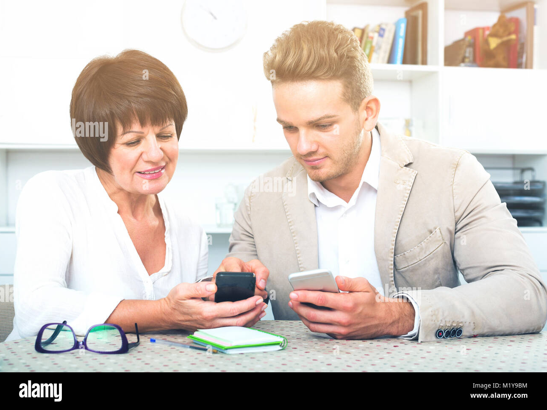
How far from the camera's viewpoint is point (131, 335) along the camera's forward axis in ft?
3.98

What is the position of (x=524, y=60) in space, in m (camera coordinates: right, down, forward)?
(1.79, -1.03, 3.61)

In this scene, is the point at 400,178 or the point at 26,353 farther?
the point at 400,178

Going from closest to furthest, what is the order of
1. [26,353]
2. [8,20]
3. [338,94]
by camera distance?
1. [26,353]
2. [338,94]
3. [8,20]

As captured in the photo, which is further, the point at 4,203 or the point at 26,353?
the point at 4,203

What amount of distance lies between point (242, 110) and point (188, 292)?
231cm

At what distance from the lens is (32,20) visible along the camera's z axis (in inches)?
127

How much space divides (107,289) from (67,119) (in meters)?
2.03

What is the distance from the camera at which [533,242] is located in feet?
11.2

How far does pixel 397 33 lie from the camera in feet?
11.4

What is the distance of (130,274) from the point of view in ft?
5.30

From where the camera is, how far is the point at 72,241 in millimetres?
1524

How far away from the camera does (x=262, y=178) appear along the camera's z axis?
6.25ft

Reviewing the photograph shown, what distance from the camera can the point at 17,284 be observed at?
1353mm

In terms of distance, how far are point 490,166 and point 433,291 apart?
115 inches

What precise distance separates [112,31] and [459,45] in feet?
7.80

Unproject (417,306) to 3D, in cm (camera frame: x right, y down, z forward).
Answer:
(34, 24, 120)

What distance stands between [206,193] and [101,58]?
6.59 ft

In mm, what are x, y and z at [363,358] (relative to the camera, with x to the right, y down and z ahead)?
(179, 306, 1007)

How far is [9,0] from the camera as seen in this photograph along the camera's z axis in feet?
10.5

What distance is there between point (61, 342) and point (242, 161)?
8.59 ft
